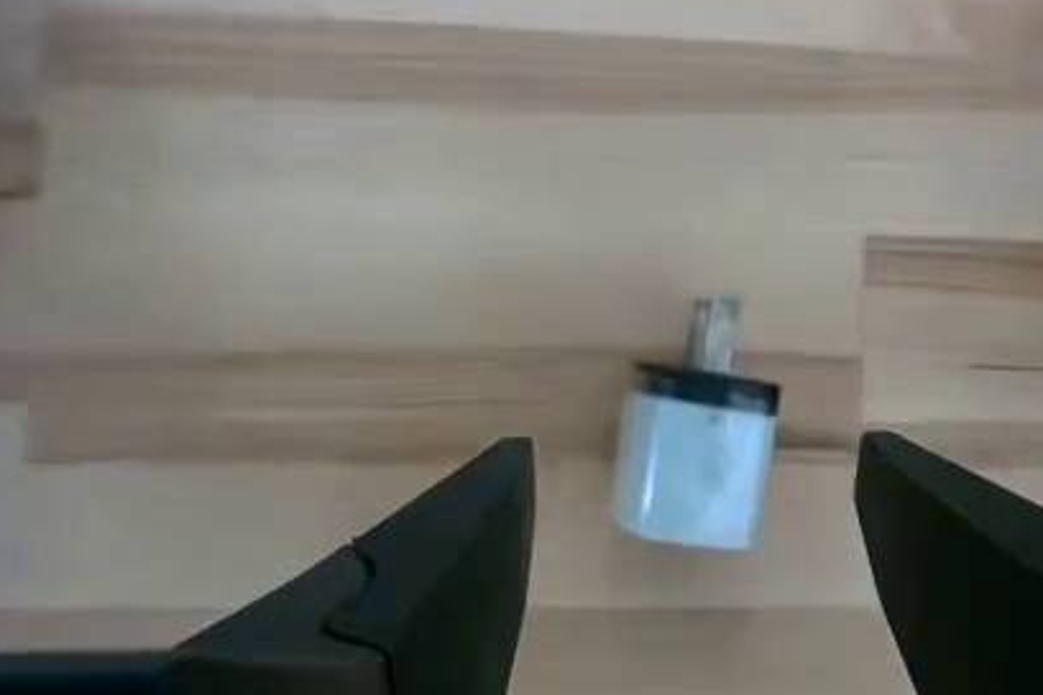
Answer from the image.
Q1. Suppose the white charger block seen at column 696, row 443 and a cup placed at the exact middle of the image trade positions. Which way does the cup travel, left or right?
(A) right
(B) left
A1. A

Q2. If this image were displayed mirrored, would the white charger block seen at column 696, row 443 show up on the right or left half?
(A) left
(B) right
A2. A

